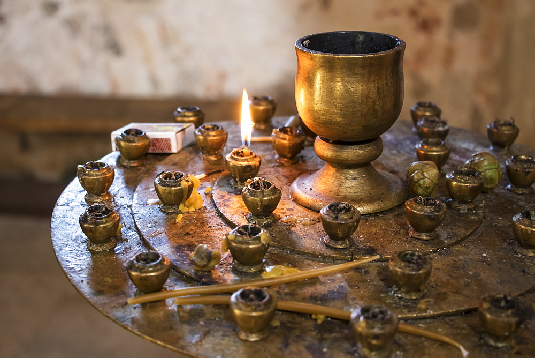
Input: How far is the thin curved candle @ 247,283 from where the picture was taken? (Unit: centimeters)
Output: 54.9 centimeters
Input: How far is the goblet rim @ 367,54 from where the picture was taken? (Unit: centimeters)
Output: 58.7 centimeters
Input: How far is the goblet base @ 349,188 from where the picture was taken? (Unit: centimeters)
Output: 64.2 centimeters
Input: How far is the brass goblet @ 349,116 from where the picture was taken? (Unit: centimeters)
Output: 60.7 centimeters
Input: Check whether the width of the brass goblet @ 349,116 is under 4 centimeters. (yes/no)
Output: No
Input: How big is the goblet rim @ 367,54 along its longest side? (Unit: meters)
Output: 0.075 meters
